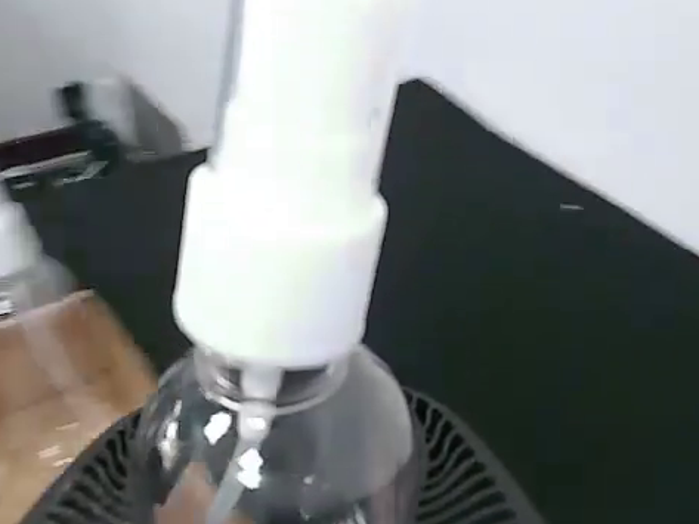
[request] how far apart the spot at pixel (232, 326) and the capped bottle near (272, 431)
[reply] 1.8 cm
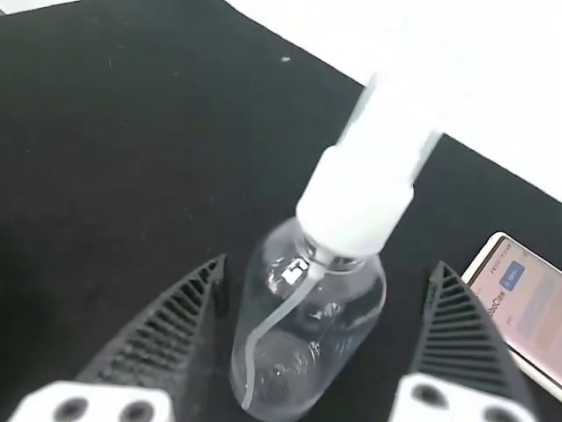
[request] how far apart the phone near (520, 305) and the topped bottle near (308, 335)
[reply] 15.5 cm
